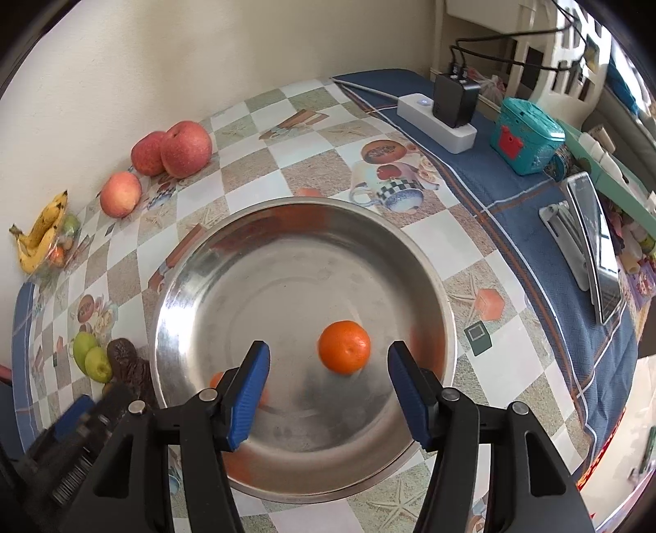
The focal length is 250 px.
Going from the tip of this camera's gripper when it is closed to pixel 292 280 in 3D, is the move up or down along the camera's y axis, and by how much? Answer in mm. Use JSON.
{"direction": "up", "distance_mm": 37}

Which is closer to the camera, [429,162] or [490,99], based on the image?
[429,162]

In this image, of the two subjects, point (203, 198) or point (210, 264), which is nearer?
point (210, 264)

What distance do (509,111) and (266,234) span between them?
32.7 centimetres

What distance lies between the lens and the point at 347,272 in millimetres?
208

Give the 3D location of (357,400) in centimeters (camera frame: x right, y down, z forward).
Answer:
(2.2, 8.7, 17.0)

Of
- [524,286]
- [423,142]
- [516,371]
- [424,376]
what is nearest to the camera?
[424,376]

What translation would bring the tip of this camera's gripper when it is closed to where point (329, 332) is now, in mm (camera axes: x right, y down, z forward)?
(1, -3, 38)

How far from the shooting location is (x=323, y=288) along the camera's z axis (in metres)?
0.207

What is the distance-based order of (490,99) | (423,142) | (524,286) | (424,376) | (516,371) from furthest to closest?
1. (490,99)
2. (423,142)
3. (524,286)
4. (516,371)
5. (424,376)

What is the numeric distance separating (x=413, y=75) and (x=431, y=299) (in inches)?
19.23

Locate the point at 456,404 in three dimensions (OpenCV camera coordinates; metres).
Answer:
(0.042, 0.040, 0.067)

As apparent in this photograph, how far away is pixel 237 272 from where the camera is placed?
21.9 cm

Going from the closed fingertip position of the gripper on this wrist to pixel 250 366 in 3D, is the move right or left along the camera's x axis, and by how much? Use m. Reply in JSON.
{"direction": "left", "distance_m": 0.031}

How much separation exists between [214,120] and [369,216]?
354mm

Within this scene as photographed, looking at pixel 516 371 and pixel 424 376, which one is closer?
pixel 424 376

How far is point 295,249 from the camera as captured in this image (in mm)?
220

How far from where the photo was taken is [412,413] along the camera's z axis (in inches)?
3.03

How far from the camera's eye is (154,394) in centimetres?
17.7

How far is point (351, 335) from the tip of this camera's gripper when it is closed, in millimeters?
34

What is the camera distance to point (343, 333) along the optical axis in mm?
161

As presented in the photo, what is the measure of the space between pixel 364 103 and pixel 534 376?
1.354 feet

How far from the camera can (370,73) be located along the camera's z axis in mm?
368

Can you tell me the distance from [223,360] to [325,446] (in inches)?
4.24

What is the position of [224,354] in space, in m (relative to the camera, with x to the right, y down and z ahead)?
(-0.086, 0.061, 0.194)

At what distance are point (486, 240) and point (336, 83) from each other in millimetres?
361

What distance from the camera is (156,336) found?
0.562 ft
